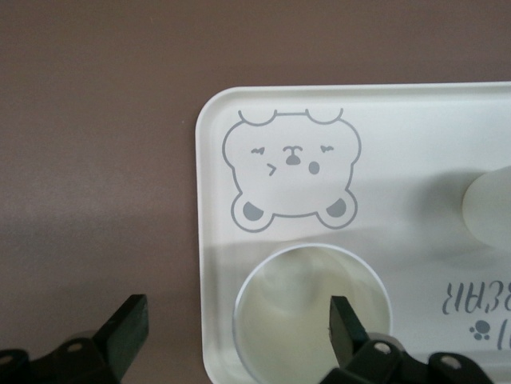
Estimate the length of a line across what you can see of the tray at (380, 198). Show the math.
Physical size ≈ 20.3 cm
Opposite edges: (198, 234), (468, 232)
Size in the image = √((468 − 198)² + (234 − 232)²) = 270 px
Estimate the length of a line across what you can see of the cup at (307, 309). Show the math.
Physical size ≈ 9.9 cm
Opposite edges: (240, 357), (369, 266)
Size in the image = √((369 − 240)² + (357 − 266)²) = 158 px
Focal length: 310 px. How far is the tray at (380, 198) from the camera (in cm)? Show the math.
Distance = focal length × physical size / size in the image = 310 × 20.3 / 270 = 23.3 cm
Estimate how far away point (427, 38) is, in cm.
23.8
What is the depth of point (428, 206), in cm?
23.3
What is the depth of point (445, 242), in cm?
23.3
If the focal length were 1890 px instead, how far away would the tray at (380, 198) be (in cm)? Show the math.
Distance = focal length × physical size / size in the image = 1890 × 20.3 / 270 = 142.1 cm
